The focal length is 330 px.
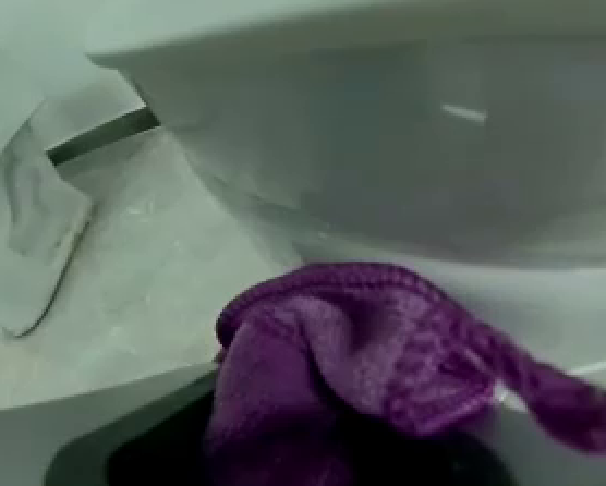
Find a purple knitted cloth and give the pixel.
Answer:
(328,380)

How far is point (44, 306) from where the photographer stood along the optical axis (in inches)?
31.40

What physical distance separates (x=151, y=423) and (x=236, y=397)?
0.96 inches

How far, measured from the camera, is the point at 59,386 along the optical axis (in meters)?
0.64

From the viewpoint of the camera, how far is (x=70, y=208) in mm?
941

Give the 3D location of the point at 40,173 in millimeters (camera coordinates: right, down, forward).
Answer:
(-857, -210, 875)

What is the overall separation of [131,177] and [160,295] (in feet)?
1.74

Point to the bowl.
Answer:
[513,138]

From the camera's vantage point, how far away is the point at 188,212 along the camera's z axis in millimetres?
803

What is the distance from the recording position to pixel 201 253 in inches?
27.95

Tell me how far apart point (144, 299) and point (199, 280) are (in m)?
0.15

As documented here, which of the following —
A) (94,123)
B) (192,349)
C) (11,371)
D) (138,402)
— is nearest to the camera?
(138,402)

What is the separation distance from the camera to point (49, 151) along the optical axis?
130.3 centimetres

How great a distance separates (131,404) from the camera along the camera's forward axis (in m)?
0.07

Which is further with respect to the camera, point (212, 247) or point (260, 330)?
point (212, 247)

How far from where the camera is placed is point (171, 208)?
2.746 ft

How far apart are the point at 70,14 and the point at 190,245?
0.87 m

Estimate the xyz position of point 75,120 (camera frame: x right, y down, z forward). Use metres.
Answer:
(-0.955, -0.495, 1.138)

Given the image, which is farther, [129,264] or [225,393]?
[129,264]
